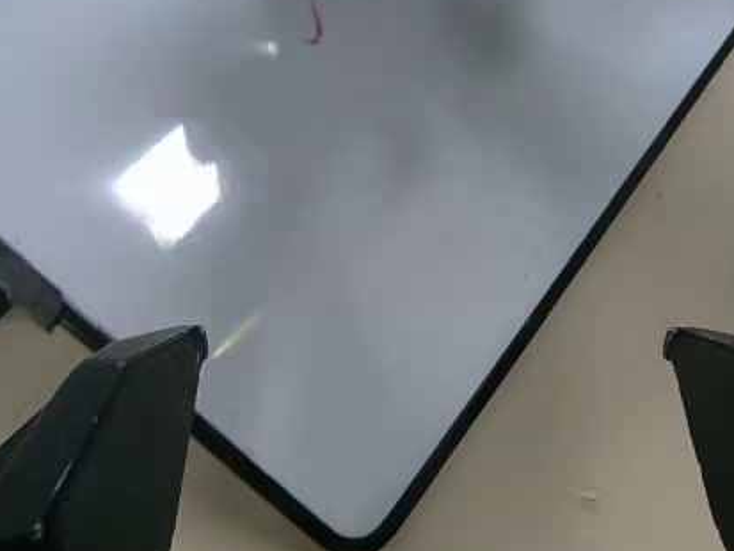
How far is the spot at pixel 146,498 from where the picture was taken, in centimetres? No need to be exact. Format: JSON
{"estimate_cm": 8}
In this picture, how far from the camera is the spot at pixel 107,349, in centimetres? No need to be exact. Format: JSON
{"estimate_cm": 9}
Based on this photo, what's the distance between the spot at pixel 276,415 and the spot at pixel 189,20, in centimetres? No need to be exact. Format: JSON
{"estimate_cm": 9}
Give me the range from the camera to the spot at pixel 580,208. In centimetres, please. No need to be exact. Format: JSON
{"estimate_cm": 19}
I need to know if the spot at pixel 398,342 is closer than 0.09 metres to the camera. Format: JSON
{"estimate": false}
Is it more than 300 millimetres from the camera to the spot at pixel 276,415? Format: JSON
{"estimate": false}
